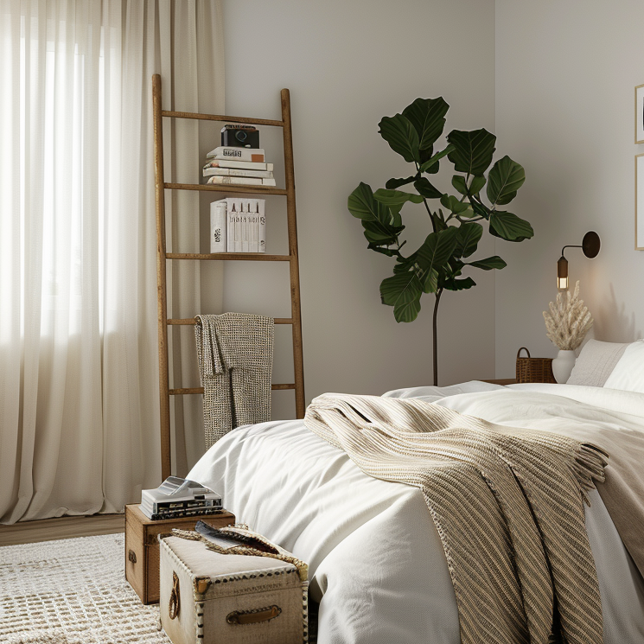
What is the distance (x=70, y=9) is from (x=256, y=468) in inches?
104

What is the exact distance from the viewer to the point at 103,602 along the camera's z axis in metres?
2.70

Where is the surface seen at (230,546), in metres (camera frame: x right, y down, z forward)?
(-0.24, 0.60, 2.29)

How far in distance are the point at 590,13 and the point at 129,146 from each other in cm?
249

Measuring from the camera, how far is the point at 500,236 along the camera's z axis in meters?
4.41

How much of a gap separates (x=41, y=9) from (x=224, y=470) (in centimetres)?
252

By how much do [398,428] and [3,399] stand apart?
2.24 meters

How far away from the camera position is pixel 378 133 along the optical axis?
16.0 ft

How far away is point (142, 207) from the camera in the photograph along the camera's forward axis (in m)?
4.34

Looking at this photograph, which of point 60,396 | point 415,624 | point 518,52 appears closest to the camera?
point 415,624

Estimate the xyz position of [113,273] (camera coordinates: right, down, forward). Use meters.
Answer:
(-1.04, -0.24, 4.29)

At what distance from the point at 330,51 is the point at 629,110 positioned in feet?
5.48

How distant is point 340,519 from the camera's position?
2.20 meters

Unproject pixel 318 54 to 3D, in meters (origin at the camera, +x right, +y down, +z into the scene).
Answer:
(-0.02, -1.50, 4.72)

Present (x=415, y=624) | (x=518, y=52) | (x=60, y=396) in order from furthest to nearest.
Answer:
(x=518, y=52)
(x=60, y=396)
(x=415, y=624)

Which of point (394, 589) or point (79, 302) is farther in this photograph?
point (79, 302)

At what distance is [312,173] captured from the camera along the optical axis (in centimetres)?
471

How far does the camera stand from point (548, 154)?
470 centimetres

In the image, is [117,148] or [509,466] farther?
[117,148]

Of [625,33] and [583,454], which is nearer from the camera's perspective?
[583,454]

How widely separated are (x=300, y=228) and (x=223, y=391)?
3.39 feet

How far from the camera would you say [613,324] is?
4.24 m

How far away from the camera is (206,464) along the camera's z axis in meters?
3.16
